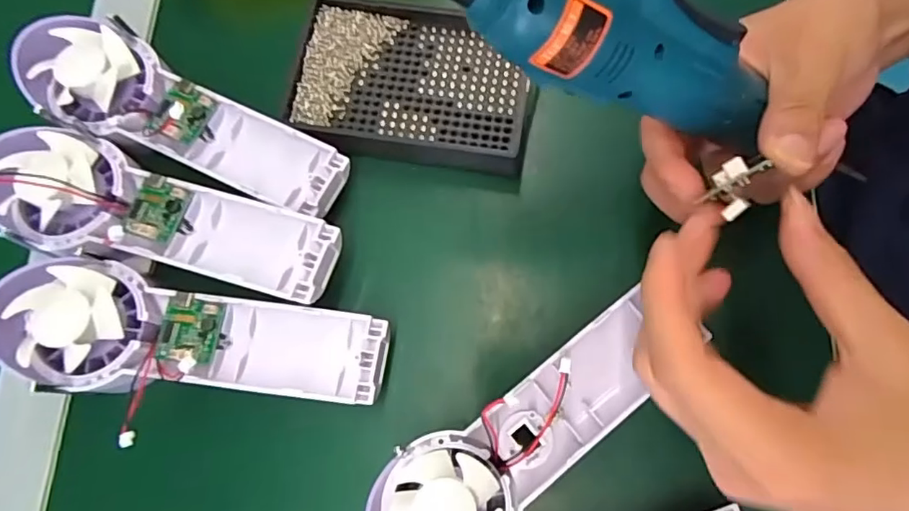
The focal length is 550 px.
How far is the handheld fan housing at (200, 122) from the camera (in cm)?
29.1
